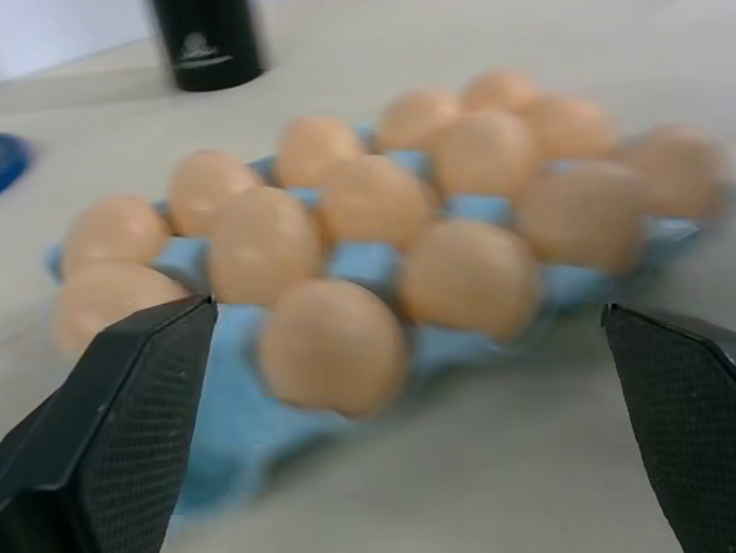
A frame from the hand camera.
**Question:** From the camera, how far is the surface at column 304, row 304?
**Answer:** Roughly 15.6 centimetres.

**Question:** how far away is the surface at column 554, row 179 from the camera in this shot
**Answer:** It's 19.8 centimetres away.

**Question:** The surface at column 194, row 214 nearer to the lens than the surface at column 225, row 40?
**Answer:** Yes.

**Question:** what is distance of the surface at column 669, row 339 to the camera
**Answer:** The surface at column 669, row 339 sits about 8.1 centimetres away.

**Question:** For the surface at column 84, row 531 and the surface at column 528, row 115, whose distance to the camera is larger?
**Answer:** The surface at column 528, row 115 is the farther one.

